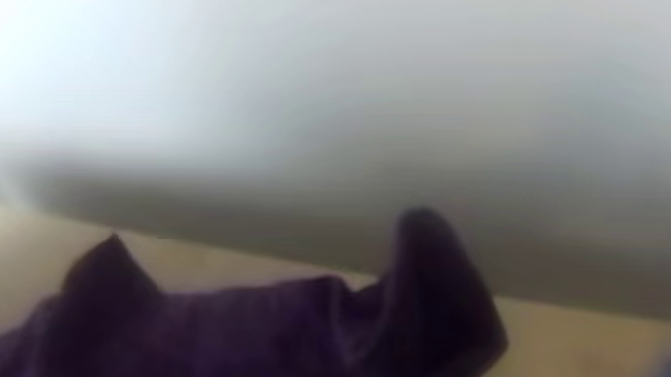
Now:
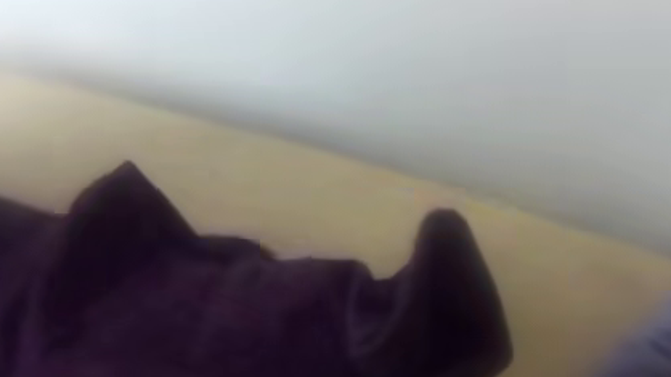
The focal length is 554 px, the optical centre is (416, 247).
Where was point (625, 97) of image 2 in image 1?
[598, 114]
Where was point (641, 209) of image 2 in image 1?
[632, 218]
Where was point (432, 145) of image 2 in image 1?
[408, 185]
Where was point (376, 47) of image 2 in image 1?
[329, 100]
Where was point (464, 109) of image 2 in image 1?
[433, 148]
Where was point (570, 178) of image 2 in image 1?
[555, 199]
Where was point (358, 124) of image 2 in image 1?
[331, 174]
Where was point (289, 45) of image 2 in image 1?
[243, 108]
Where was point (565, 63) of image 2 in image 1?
[528, 90]
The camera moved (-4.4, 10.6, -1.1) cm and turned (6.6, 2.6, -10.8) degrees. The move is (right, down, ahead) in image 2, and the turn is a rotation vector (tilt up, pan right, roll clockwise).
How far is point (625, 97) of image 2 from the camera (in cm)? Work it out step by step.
Same point in image 1: (598, 114)
Lens distortion: too large to triangulate
Depth by eye ≈ 46.9 cm
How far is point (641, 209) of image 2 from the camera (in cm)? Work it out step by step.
Same point in image 1: (632, 218)
Lens distortion: too large to triangulate
Depth by eye ≈ 52.2 cm
